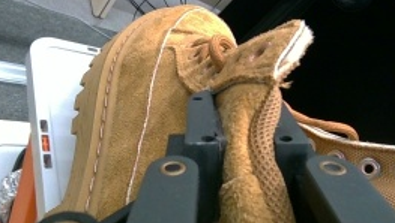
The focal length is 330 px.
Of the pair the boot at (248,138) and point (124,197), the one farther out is point (124,197).
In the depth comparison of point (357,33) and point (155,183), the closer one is point (155,183).
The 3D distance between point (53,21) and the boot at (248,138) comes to 155.7 centimetres.
